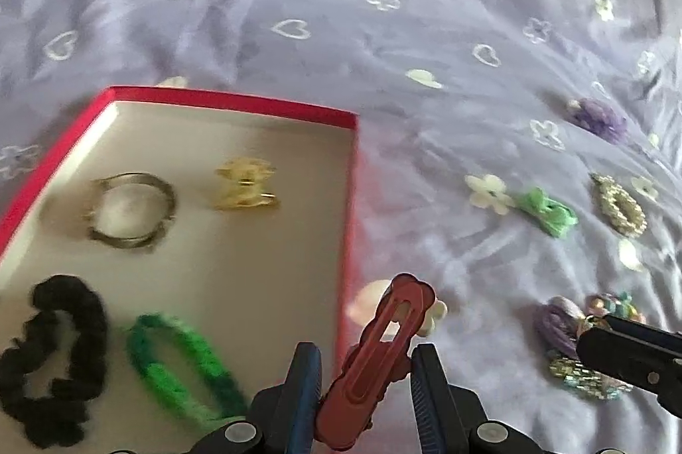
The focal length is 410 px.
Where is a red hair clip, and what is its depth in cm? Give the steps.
Position in the image: (377, 357)
Endpoints: (349, 349), (402, 378)
Apparent size = √((402 - 349)² + (378 - 349)²) = 60 px
Real size ≈ 1.8 cm
Depth = focal length · real size / apparent size = 410 · 1.8 / 60 = 12.3 cm
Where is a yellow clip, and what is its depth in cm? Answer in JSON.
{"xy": [245, 185], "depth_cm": 23.8}
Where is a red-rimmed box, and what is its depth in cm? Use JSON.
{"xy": [349, 188], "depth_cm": 25.6}
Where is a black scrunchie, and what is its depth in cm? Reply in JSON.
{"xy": [52, 360], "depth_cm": 15.7}
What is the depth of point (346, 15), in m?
0.41
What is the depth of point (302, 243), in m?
0.25
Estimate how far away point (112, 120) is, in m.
0.28
